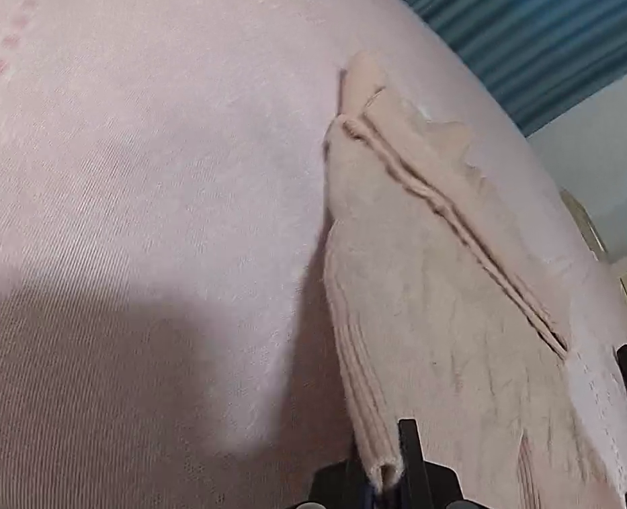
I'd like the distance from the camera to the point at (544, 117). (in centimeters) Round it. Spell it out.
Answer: one hundred ninety-eight centimetres
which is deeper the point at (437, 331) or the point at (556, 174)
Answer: the point at (556, 174)
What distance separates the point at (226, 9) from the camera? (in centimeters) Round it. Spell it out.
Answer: thirty-three centimetres
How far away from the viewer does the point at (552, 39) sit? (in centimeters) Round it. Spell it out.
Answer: one hundred seventy-one centimetres
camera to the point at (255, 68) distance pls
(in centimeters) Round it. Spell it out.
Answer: thirty centimetres
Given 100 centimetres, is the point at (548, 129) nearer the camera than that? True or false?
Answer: false
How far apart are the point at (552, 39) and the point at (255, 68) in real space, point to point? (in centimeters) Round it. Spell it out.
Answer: two hundred fifteen centimetres
